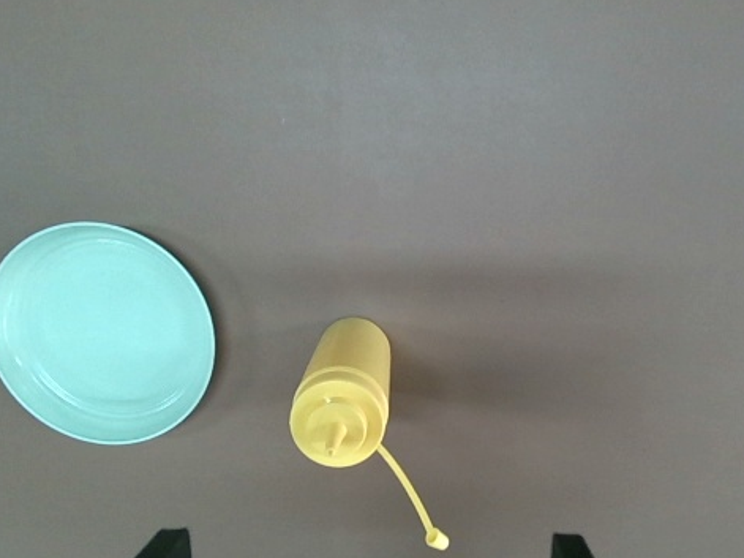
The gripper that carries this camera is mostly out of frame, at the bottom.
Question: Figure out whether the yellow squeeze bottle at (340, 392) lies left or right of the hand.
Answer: Left, that's it.

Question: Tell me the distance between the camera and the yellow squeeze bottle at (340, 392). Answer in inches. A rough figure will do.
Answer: 15 inches from the camera.

